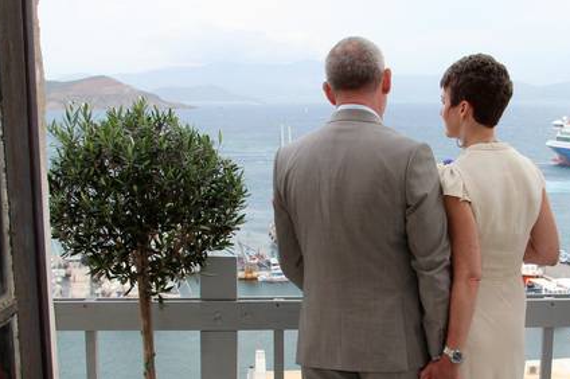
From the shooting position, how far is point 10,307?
1425 millimetres

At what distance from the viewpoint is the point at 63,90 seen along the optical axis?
110 inches

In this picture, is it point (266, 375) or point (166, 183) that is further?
point (266, 375)

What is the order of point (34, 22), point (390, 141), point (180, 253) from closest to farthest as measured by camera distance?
point (34, 22), point (390, 141), point (180, 253)

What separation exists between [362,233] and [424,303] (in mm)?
275

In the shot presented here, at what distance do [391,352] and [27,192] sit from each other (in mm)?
1330

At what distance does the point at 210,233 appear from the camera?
114 inches

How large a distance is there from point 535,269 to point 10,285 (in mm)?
2008

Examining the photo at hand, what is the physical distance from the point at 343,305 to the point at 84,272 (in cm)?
101

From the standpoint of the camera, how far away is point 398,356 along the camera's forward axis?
2.49 metres

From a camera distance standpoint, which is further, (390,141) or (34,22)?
(390,141)

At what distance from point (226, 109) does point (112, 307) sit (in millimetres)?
16181

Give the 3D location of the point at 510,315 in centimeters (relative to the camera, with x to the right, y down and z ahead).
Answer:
(68, 38, 259)

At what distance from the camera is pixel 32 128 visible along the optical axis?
4.97ft

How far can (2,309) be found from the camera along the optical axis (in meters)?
1.40

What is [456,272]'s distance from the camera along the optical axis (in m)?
2.50

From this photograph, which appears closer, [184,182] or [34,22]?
[34,22]

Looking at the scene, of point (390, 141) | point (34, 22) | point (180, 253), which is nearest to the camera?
point (34, 22)

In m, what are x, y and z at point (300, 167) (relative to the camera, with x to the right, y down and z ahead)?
(0.05, -0.06, 2.56)

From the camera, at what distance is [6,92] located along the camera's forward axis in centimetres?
142

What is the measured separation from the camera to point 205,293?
3098 mm

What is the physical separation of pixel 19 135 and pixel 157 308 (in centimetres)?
172

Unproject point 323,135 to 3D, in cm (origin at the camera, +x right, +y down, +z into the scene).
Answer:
(11, -16, 255)
